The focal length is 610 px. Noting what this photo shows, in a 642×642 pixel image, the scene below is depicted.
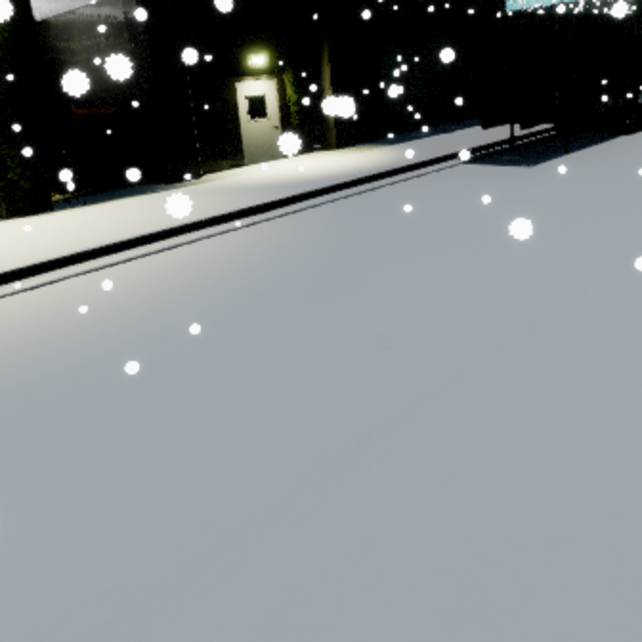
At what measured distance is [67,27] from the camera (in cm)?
1770

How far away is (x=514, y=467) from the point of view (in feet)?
13.8

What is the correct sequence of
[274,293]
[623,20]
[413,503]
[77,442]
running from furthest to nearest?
[623,20] > [274,293] > [77,442] > [413,503]

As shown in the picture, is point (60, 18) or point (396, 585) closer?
point (396, 585)

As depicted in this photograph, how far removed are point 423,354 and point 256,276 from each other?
3429 millimetres

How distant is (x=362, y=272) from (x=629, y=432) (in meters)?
4.41

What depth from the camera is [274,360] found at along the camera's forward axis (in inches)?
237

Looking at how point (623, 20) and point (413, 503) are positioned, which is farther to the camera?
point (623, 20)

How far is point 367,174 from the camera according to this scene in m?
13.9

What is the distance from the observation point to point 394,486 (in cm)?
415

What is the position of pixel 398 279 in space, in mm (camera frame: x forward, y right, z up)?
(7840, 998, 582)

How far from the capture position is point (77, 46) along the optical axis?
17.6m

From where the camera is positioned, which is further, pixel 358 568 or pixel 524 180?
pixel 524 180

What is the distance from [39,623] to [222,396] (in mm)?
2283

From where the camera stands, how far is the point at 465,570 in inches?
137

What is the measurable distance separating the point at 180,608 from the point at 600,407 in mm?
3211

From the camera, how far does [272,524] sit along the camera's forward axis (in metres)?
3.97

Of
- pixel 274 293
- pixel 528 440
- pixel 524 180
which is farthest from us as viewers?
pixel 524 180

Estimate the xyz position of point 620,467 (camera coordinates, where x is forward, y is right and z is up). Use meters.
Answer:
(4.09, 1.93, -0.90)

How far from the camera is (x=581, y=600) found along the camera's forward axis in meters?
3.22

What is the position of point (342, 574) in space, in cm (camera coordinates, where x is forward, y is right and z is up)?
(356, 12, -132)

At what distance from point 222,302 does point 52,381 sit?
87.7 inches

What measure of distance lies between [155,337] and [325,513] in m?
3.58
